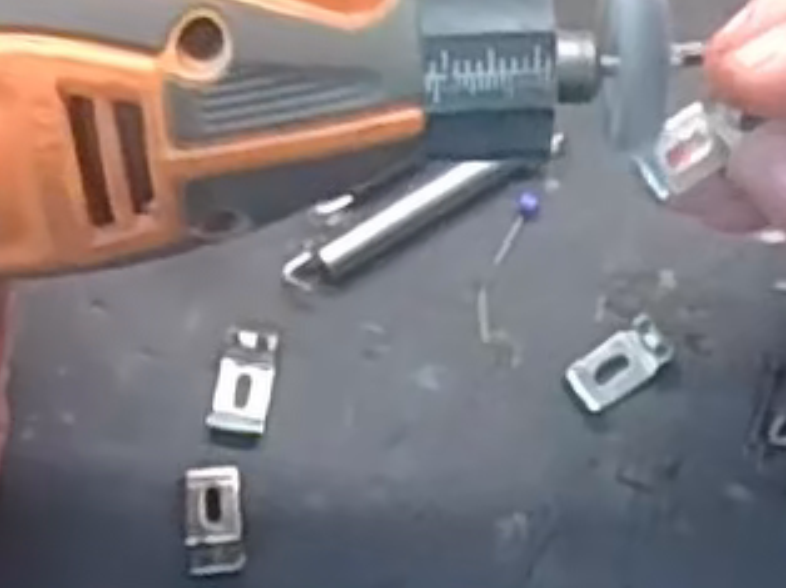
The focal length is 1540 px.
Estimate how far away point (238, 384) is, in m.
0.30
